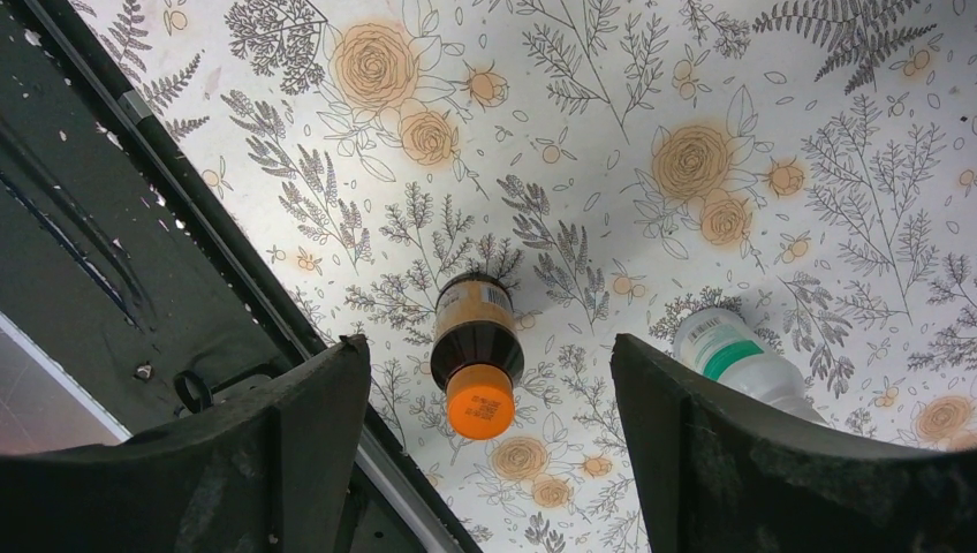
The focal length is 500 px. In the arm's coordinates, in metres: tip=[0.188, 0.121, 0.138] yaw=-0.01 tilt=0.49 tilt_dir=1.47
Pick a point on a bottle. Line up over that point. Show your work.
Bottle: pixel (476, 356)
Going straight down, the gripper lands at: (481, 221)
Gap right in the image ≈ -0.005 m
Gap up in the image ≈ -0.039 m
Image right, in the arm's axes = (cos(yaw), sin(yaw)) = (cos(-0.01), sin(-0.01)) = (1.000, -0.010)
Image up, in the arm's axes = (-sin(yaw), cos(yaw)) = (0.010, 1.000)
Move = gap right × image right + gap up × image up = -0.005 × (1.000, -0.010) + (-0.039) × (0.010, 1.000) = (-0.005, -0.039) m
New position = tip + move = (0.188, 0.121) + (-0.005, -0.039) = (0.183, 0.082) m
Distance to move = √((-0.005)² + (-0.039)²) = 0.039 m
Lined up already (within 0.02 m)? 0.039 ≥ 0.02, so no
